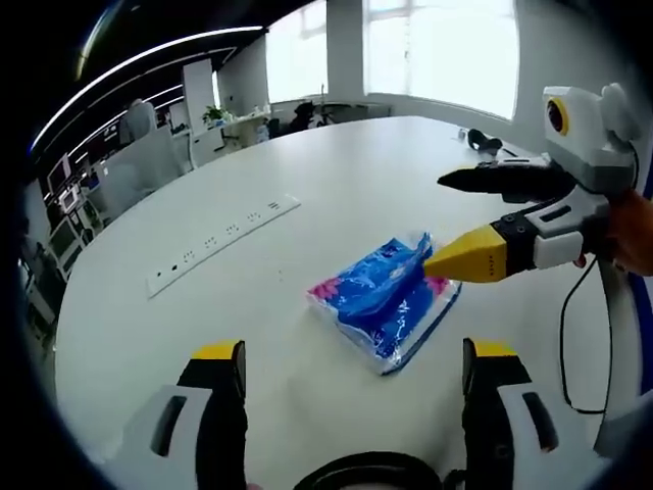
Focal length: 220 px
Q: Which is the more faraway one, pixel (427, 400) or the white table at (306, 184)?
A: The white table at (306, 184).
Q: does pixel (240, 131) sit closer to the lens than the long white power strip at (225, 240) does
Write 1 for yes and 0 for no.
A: 0
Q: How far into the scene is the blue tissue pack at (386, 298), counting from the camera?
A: 6.9 inches.
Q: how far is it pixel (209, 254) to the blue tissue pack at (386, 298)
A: 9.9 inches.
